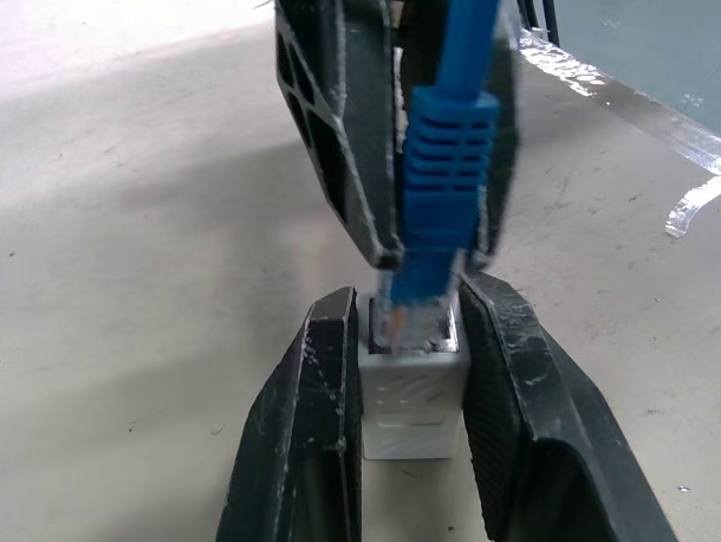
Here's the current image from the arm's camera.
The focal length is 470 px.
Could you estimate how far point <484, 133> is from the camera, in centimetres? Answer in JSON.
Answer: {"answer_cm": 5.4}
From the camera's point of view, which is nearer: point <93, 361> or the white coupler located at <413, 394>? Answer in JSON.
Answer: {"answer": "white coupler located at <413, 394>"}
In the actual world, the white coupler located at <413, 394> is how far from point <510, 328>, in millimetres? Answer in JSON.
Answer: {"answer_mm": 21}
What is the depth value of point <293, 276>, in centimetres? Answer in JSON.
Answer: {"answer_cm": 12.4}
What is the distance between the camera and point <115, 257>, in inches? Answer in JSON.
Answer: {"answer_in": 5.2}
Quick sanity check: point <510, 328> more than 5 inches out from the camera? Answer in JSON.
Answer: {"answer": false}
